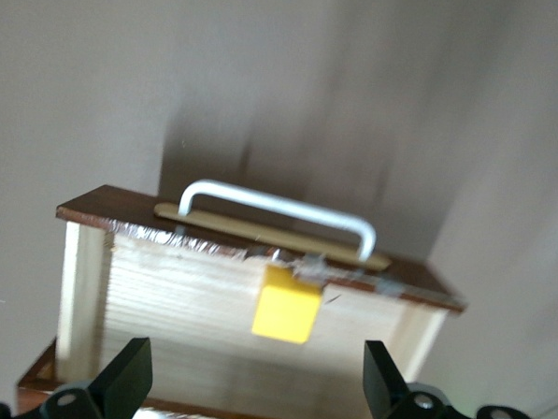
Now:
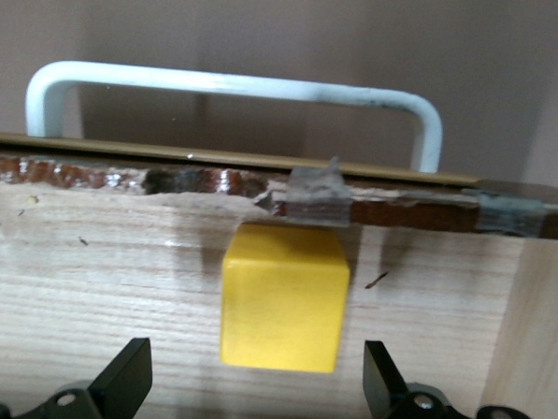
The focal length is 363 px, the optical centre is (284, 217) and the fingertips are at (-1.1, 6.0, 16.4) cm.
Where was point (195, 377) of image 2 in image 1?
[227, 336]
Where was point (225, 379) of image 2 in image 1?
[243, 339]
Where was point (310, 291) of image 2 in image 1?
[301, 306]
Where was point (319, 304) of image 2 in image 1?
[304, 313]
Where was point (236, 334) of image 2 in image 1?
[262, 320]
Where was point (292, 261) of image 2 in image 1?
[294, 291]
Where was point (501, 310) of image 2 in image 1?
[393, 324]
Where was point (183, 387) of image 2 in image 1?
[218, 340]
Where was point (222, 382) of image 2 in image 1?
[241, 340]
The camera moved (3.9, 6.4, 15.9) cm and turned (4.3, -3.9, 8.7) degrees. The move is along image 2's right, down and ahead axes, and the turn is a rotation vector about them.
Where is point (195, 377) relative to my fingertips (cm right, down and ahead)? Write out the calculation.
Match in image 1: (227, 336)
Lens distortion: small
With the camera's turn undone = (227, 336) rotated by (-4.3, 3.9, -8.7) degrees = (272, 372)
Parallax in x = 272 - 195 = 77 px
Pixels from centre = 272 - 284 = -12 px
Depth = (focal length × move right - pixels from centre × move ahead) / parallax = (363 × 3.9 - (-12) × 15.9) / 77 = (1415.7 - (-190.8)) / 77 = 1606.5 / 77 = 20.9 cm
Right of the camera = (x - centre x) × depth / focal length = (195 - 284) × 20.9 / 363 = -5.1 cm
Down from the camera = (y - centre y) × depth / focal length = (377 - 217) × 20.9 / 363 = 9.2 cm
Offset = (right, down, depth) - fingertips = (-5.1, 9.2, 20.9) - (-1.1, 6.0, 16.4) = (-4.0, 3.2, 4.5) cm
Between the fingers? no
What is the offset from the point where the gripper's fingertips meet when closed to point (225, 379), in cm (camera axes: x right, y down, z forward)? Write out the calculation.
Match in image 1: (243, 339)
Lens distortion: small
With the camera's turn undone = (243, 339) rotated by (-4.3, 3.9, -8.7) degrees = (288, 373)
Parallax in x = 288 - 225 = 63 px
Pixels from centre = 288 - 284 = 4 px
Depth = (focal length × move right - pixels from centre × move ahead) / parallax = (363 × 3.9 - 4 × 15.9) / 63 = (1415.7 - 63.6) / 63 = 1352.1 / 63 = 21.5 cm
Right of the camera = (x - centre x) × depth / focal length = (225 - 284) × 21.5 / 363 = -3.5 cm
Down from the camera = (y - centre y) × depth / focal length = (379 - 217) × 21.5 / 363 = 9.6 cm
Offset = (right, down, depth) - fingertips = (-3.5, 9.6, 21.5) - (-1.1, 6.0, 16.4) = (-2.4, 3.6, 5.1) cm
Between the fingers? no
